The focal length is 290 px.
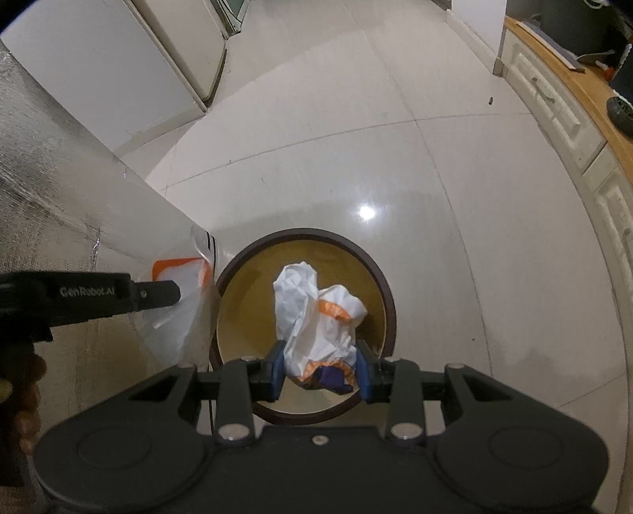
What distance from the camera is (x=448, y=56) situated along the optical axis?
78.2cm

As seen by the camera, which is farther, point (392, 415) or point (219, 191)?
point (219, 191)

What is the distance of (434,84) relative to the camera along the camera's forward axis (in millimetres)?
746

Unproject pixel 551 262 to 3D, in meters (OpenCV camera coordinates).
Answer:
(0.522, -0.027, 0.531)

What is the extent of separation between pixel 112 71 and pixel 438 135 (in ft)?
3.44

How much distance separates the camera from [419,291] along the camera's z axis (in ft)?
1.92

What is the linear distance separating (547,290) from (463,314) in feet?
0.72

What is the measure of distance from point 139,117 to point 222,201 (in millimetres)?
577

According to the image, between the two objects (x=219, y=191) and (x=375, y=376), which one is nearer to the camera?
(x=375, y=376)

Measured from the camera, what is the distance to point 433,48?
80.8 centimetres

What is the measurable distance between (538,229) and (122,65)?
1296 millimetres

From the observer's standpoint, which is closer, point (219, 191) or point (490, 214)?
point (490, 214)

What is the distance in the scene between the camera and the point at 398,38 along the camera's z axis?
0.86 m

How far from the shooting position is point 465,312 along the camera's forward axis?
551 millimetres

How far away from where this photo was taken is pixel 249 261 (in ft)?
1.33

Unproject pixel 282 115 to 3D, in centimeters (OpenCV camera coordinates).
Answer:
(-12.8, -49.4, 81.7)

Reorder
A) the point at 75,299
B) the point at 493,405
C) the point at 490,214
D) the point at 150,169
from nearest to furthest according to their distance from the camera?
the point at 493,405
the point at 75,299
the point at 490,214
the point at 150,169

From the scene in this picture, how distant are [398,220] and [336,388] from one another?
1.860 ft

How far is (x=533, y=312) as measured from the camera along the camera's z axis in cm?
51.4

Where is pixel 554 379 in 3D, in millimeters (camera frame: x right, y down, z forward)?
(496, 225, 459)

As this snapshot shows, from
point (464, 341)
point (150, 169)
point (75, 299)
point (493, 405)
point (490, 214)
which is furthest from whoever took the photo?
point (150, 169)

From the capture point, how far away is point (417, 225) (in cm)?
62.5

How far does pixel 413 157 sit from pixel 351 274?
425 mm
